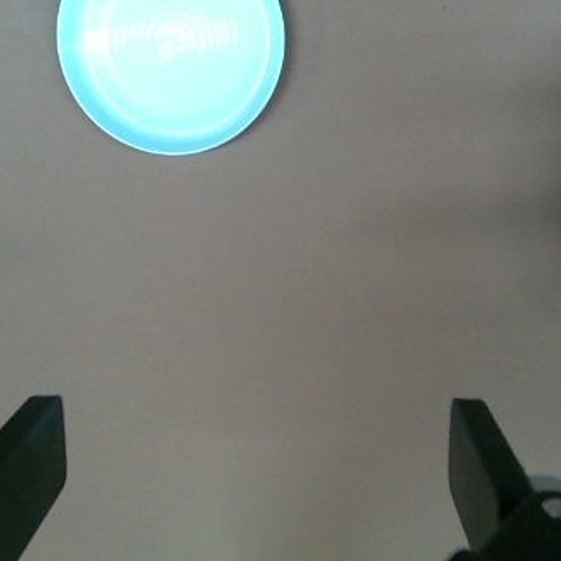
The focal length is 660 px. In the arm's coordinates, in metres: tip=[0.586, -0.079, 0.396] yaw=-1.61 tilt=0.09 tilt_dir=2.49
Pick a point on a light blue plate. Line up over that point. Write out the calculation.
Light blue plate: pixel (169, 27)
Going straight down, the gripper lands at: (309, 185)
Error right in the image ≈ -0.110 m
Error up in the image ≈ 0.134 m
Image right, in the arm's axes = (cos(yaw), sin(yaw)) = (cos(-1.61), sin(-1.61)) = (-0.039, -0.999)
Image up, in the arm's axes = (-sin(yaw), cos(yaw)) = (0.999, -0.039)
Move = error right × image right + error up × image up = -0.110 × (-0.039, -0.999) + 0.134 × (0.999, -0.039) = (0.138, 0.105) m
New position = tip + move = (0.586, -0.079) + (0.138, 0.105) = (0.724, 0.026) m
Length of the move = √(0.138² + 0.105²) = 0.173 m
Lined up already (within 0.02 m)? 0.173 ≥ 0.02, so no
